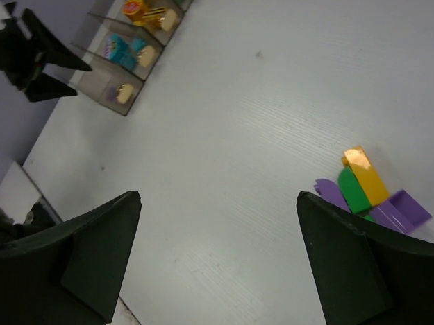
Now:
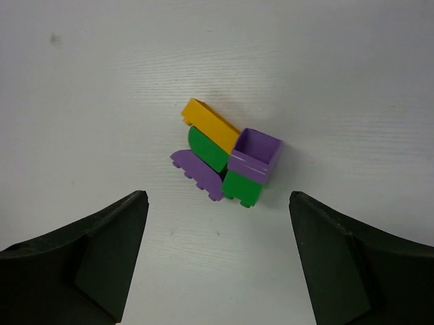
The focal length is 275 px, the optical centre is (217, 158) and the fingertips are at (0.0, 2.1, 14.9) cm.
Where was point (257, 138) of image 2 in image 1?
[409, 201]
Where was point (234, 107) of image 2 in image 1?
[389, 168]
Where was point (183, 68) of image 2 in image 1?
[357, 119]
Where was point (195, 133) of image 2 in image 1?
[348, 173]
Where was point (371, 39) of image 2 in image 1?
out of view
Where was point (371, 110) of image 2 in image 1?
out of view
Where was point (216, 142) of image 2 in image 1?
[363, 188]
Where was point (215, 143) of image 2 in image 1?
[362, 188]
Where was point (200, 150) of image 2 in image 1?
[345, 188]
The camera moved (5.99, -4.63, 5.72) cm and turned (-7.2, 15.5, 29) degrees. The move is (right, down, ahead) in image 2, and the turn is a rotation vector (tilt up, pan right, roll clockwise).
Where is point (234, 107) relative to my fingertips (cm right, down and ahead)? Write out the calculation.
Match in image 1: (389, 168)
Lens distortion: small
Without the rotation = (389, 168) rotated by (7.2, -15.5, -29) degrees = (281, 76)
Disparity in x = 281 - 234 = 47 px
Pixels from centre = 281 - 217 = 64 px
Depth = (focal length · move right - pixels from centre · move ahead) / disparity = (275 · 5.99 - 64 · 5.72) / 47 = (1647.25 - 366.08) / 47 = 1281.17 / 47 = 27.3 cm
Right of the camera = (x - centre x) · depth / focal length = (234 - 217) · 27.3 / 275 = 1.7 cm
Down from the camera = (y - centre y) · depth / focal length = (107 - 158) · 27.3 / 275 = -5.1 cm
From the fingertips = (right, down, depth) - fingertips = (1.7, -5.1, 27.3) - (0.0, 2.1, 14.9) = (1.7, -7.2, 12.4) cm
Between the fingers? no
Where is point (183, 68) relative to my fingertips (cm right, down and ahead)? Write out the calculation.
Match in image 1: (357, 119)
Lens distortion: small
Without the rotation = (357, 119) rotated by (7.2, -15.5, -29) degrees = (237, 46)
Disparity in x = 237 - 183 = 54 px
Pixels from centre = 237 - 217 = 20 px
Depth = (focal length · move right - pixels from centre · move ahead) / disparity = (275 · 5.99 - 20 · 5.72) / 54 = (1647.25 - 114.4) / 54 = 1532.85 / 54 = 28.4 cm
Right of the camera ≈ -3.5 cm
Down from the camera ≈ -9.5 cm
From the fingertips = (right, down, depth) - fingertips = (-3.5, -9.5, 28.4) - (0.0, 2.1, 14.9) = (-3.5, -11.6, 13.5) cm
Between the fingers? no
